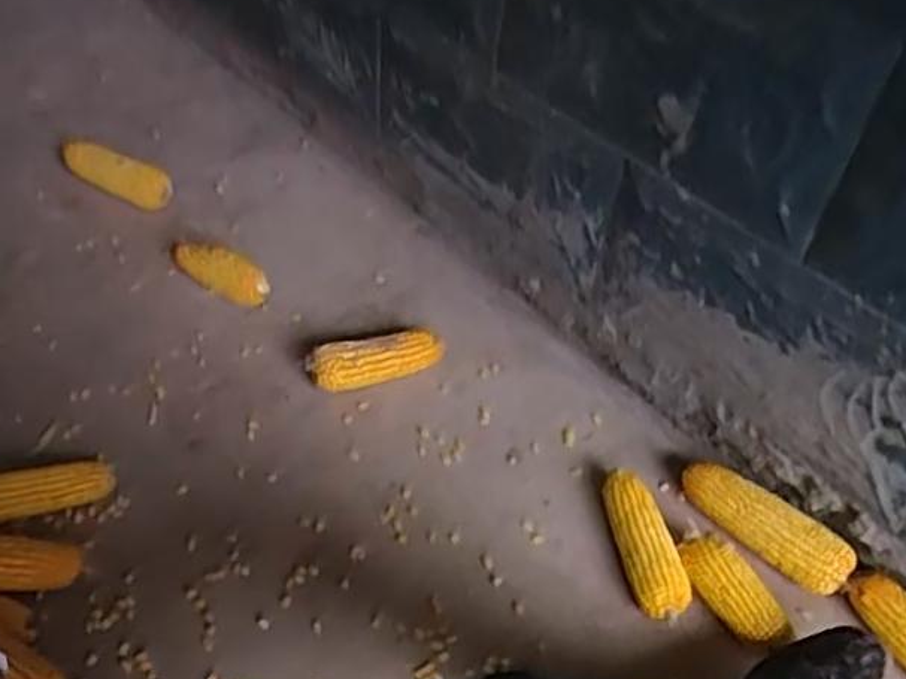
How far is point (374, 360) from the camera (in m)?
1.116
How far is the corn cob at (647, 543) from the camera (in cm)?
98.6
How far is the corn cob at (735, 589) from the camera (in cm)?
93.8
